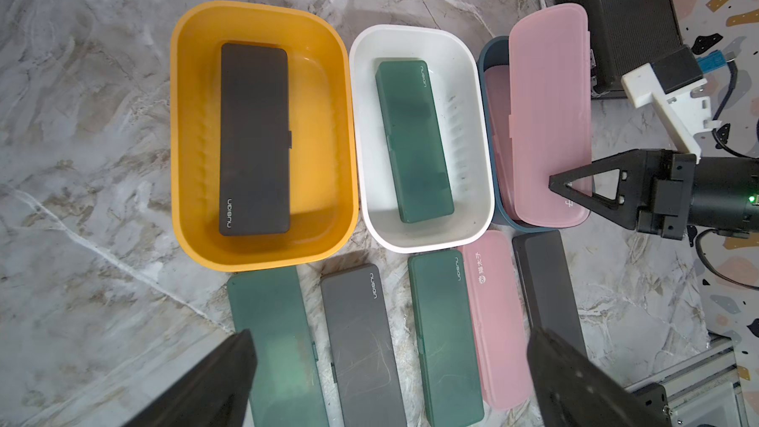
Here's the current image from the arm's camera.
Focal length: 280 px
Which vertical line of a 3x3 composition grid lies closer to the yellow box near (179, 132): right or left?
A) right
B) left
B
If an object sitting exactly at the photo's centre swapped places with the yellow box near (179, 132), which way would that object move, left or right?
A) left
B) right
A
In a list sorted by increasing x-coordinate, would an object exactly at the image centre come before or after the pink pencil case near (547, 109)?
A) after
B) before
B
